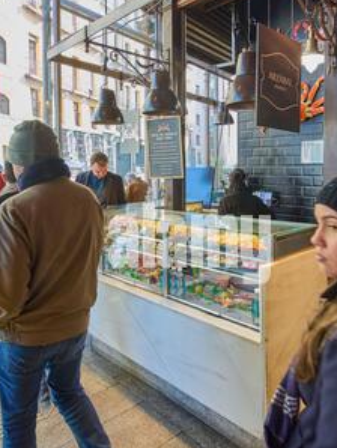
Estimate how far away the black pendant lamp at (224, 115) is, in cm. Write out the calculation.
Opposite edges: (223, 102), (223, 126)
Real size: about 34.0 cm
Size in the image = 126 - 102 = 24 px
Focal length: about 430 px
Depth = focal length * real size / size in the image = 430 * 34.0 / 24 = 609.2 cm
